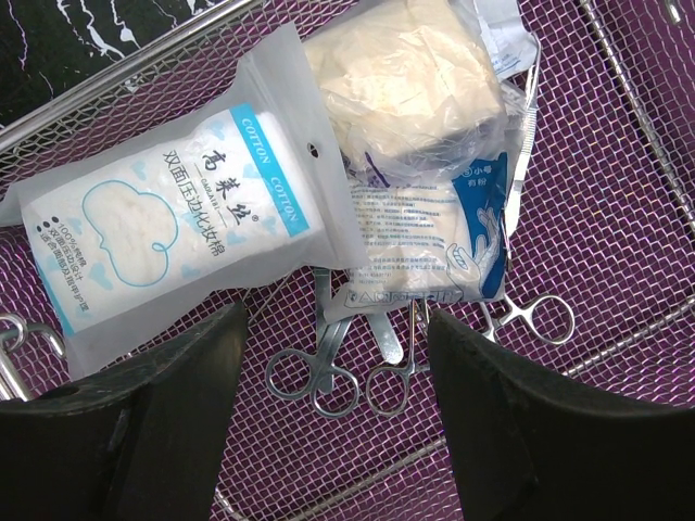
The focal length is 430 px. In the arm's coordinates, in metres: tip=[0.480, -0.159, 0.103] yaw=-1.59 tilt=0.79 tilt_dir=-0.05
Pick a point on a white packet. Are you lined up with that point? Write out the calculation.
White packet: pixel (218, 200)
Spot straight below the gripper: (333, 292)
Gap right in the image ≈ -0.050 m
Gap up in the image ≈ 0.043 m
Image right, in the arm's axes = (cos(yaw), sin(yaw)) = (cos(-1.59), sin(-1.59)) = (-0.019, -1.000)
Image up, in the arm's axes = (-sin(yaw), cos(yaw)) = (1.000, -0.019)
Move = gap right × image right + gap up × image up = -0.050 × (-0.019, -1.000) + 0.043 × (1.000, -0.019) = (0.044, 0.049) m
Goal = tip + move = (0.480, -0.159) + (0.044, 0.049) = (0.524, -0.110) m
Length of the move = √(0.044² + 0.049²) = 0.066 m
Lined up (within 0.02 m)? 0.066 ≥ 0.02, so no
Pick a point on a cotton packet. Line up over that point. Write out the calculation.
Cotton packet: pixel (402, 70)
Spot straight below the gripper: (333, 292)
Gap right in the image ≈ 0.029 m
Gap up in the image ≈ 0.102 m
Image right, in the arm's axes = (cos(yaw), sin(yaw)) = (cos(-1.59), sin(-1.59)) = (-0.019, -1.000)
Image up, in the arm's axes = (-sin(yaw), cos(yaw)) = (1.000, -0.019)
Move = gap right × image right + gap up × image up = 0.029 × (-0.019, -1.000) + 0.102 × (1.000, -0.019) = (0.101, -0.031) m
Goal = tip + move = (0.480, -0.159) + (0.101, -0.031) = (0.581, -0.190) m
Length of the move = √(0.101² + (-0.031)²) = 0.106 m
Lined up to begin with (within 0.02 m)? 0.106 ≥ 0.02, so no
